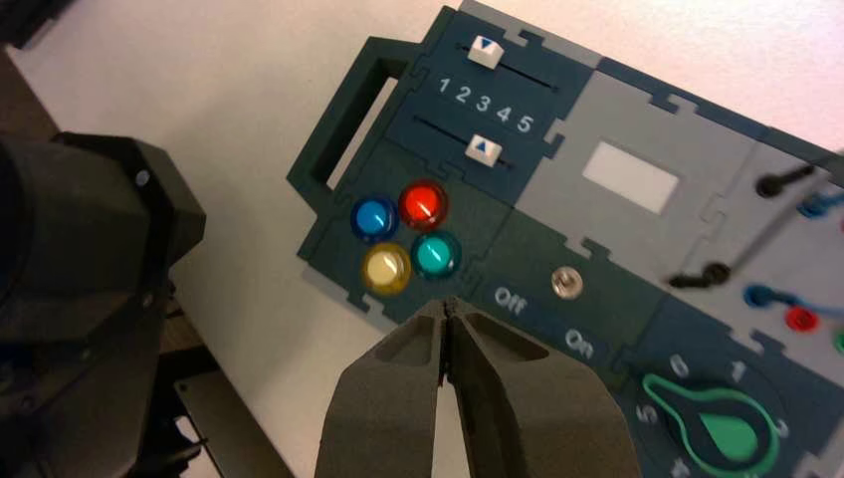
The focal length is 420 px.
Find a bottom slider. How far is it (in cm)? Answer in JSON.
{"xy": [483, 149], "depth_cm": 25.3}
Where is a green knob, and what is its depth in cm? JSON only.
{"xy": [732, 432], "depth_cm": 20.5}
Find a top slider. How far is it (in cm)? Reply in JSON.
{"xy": [485, 53], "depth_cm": 26.0}
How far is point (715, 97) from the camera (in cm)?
32.2
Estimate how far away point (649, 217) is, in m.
0.244
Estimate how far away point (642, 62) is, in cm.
33.7
